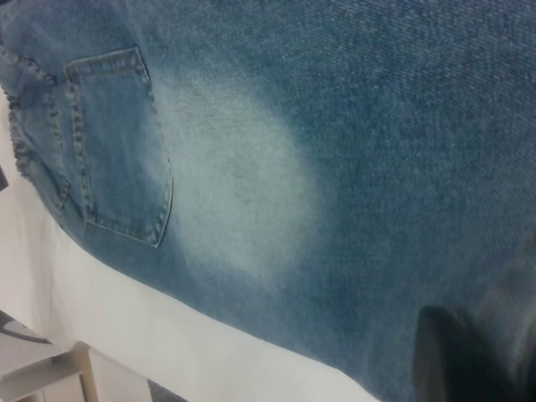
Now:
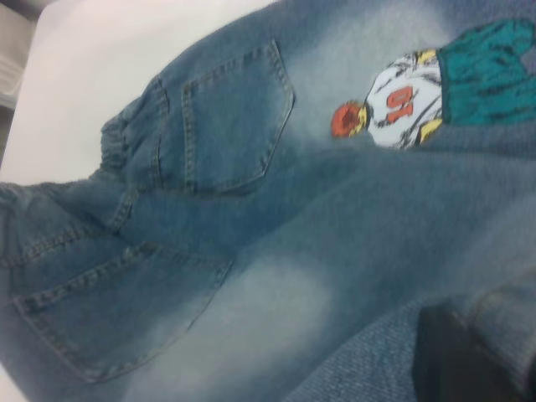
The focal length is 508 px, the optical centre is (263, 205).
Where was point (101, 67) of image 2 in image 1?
out of view
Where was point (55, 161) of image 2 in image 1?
out of view
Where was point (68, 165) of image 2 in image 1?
out of view
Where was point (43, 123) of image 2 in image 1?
out of view
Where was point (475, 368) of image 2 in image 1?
on the gripper
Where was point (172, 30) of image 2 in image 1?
out of view
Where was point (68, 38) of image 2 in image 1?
out of view
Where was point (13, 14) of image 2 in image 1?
out of view
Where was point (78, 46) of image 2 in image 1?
out of view
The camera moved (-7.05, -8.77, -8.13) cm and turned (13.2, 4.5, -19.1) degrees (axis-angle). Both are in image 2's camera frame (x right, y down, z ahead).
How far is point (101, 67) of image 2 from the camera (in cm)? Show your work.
Match in image 1: out of view, so can't triangulate
Depth ≈ 70.5 cm
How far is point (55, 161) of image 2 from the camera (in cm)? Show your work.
Match in image 1: out of view, so can't triangulate
Depth ≈ 73.5 cm
